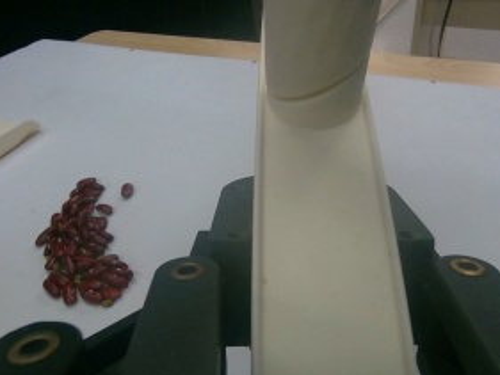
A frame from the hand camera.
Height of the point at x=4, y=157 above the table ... 0.0 cm
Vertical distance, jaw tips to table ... 9.7 cm
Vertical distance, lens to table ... 18.0 cm
